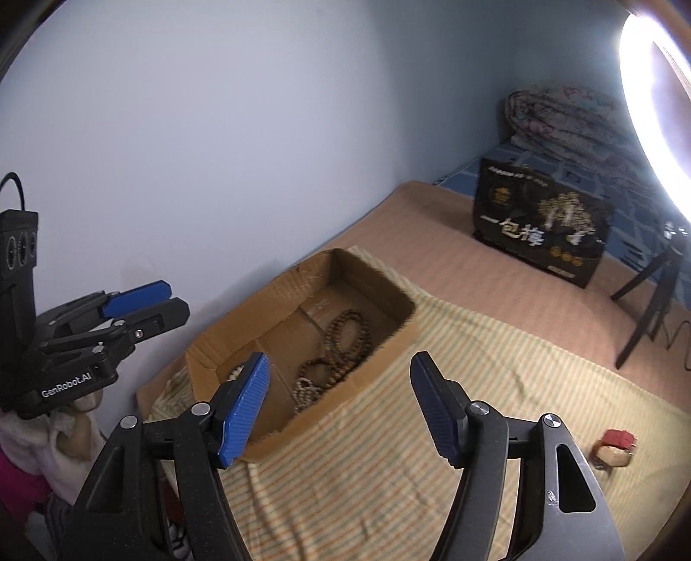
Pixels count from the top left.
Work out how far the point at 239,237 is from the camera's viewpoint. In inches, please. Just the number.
15.7
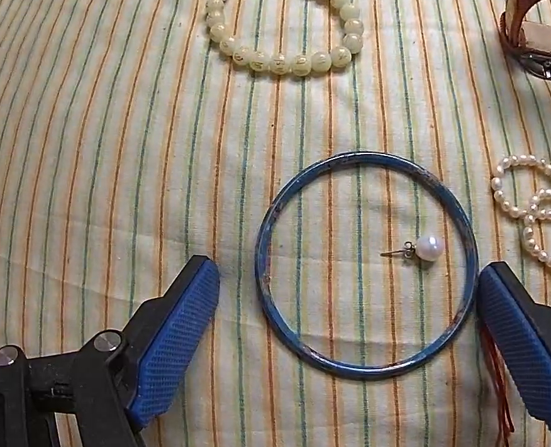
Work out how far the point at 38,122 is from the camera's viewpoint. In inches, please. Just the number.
5.3
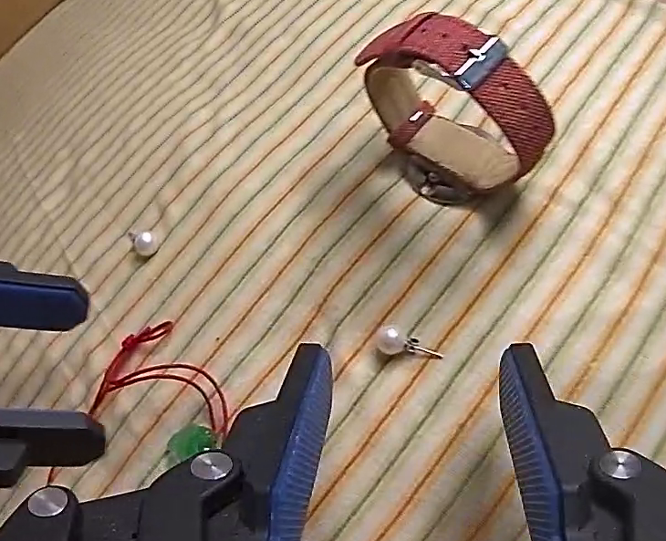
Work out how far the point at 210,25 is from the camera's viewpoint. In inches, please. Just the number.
10.0
